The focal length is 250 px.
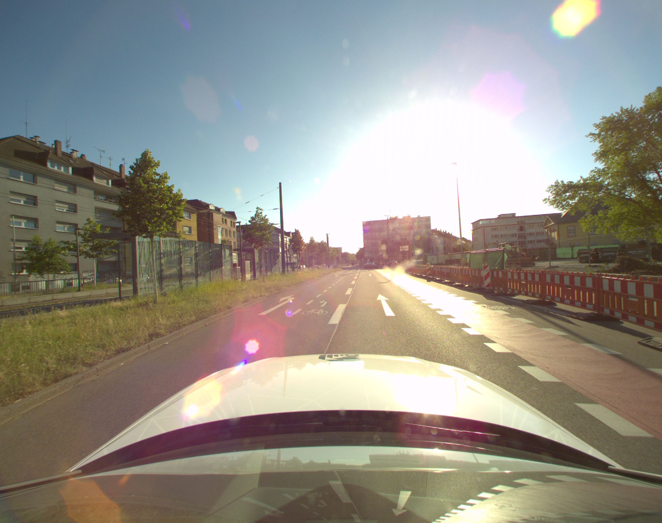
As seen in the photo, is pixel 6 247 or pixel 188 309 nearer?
pixel 188 309

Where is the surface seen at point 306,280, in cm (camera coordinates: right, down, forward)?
(-248, 166, 2088)

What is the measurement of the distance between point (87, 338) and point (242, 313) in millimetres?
3746

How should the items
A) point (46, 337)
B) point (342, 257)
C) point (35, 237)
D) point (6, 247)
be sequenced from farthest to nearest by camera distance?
1. point (342, 257)
2. point (35, 237)
3. point (6, 247)
4. point (46, 337)

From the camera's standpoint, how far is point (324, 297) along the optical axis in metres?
11.3

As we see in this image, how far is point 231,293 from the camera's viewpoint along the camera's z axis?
12.2m

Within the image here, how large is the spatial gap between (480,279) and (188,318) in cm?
1283

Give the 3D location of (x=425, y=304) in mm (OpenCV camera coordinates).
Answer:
(3164, 1544, 8694)

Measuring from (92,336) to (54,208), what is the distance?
43.3 metres

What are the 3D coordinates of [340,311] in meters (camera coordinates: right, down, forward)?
(0.15, 1.62, 7.91)

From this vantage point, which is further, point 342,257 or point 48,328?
point 342,257

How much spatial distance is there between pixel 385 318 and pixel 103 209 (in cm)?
5084

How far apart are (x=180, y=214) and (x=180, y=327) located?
17.1 ft

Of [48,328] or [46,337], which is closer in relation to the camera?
[46,337]

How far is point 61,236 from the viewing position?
33.2 m

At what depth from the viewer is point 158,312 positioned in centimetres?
772

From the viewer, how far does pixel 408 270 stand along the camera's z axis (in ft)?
105

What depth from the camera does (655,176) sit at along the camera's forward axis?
32458 millimetres

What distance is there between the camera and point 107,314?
7.42 m

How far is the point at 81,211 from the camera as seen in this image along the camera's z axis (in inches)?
1405

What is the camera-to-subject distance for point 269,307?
895 cm

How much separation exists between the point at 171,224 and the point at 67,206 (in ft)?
130

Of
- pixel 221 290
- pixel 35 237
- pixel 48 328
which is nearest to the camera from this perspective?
pixel 48 328
